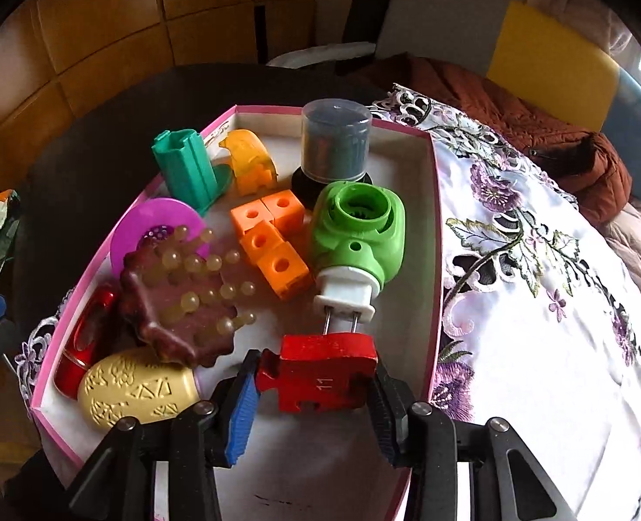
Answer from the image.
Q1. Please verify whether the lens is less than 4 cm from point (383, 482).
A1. No.

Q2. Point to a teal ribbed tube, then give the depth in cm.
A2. (186, 167), 14.4 cm

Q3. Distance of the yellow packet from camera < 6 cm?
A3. I don't see the yellow packet anywhere in the frame.

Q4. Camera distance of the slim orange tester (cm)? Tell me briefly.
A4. The camera can't see the slim orange tester from here.

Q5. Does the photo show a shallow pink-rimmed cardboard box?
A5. Yes.

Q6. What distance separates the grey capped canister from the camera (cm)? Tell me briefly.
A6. From the lens, the grey capped canister is about 14.1 cm away.

